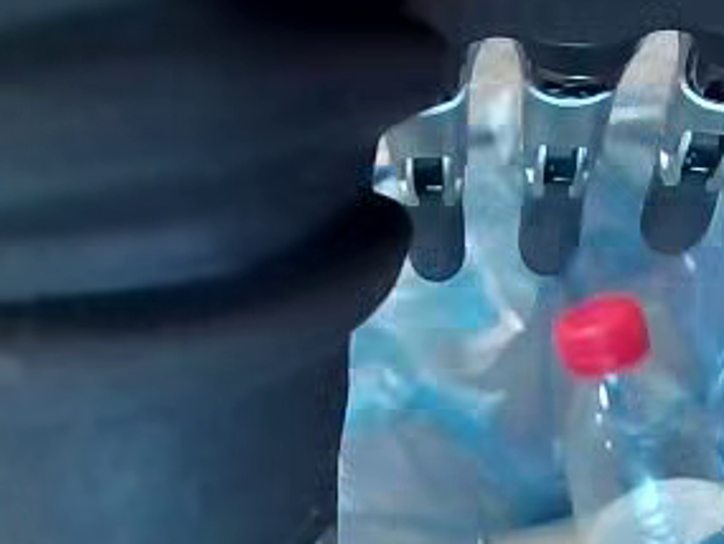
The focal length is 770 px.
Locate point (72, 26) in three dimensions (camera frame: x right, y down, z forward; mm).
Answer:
(-16, -13, 49)

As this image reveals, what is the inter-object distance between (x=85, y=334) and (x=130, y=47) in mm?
19

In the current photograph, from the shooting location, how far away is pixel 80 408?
0.056 meters

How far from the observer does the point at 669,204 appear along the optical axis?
17.8cm

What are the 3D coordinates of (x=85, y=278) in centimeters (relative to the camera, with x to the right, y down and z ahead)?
(-1.8, 0.1, 5.5)

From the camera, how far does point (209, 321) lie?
5.6cm

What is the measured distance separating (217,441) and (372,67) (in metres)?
0.030

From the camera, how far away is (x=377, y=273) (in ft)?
0.208

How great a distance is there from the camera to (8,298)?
2.17 inches

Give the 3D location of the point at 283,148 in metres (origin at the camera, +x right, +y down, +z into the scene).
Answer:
(-0.005, -0.008, 0.054)

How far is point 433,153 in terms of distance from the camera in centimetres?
17.9

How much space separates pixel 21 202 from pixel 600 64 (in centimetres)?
10.6

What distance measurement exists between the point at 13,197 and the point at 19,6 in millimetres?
11

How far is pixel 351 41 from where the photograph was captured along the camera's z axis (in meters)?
0.055

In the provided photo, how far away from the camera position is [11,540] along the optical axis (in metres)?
0.062

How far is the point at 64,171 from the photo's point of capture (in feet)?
0.168
